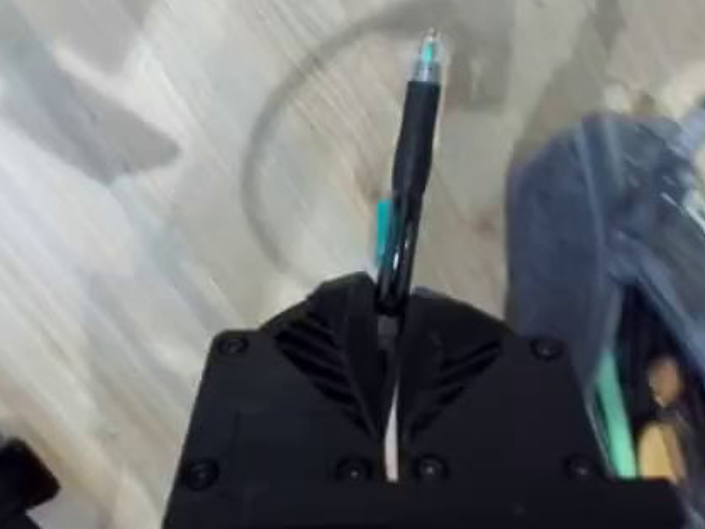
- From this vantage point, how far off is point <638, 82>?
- 10.6 in
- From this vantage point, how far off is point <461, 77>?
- 11.1 in
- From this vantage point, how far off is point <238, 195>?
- 12.7 in
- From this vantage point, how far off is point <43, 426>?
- 15.9 in
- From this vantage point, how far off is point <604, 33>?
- 10.4 in
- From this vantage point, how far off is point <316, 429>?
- 5.4 in
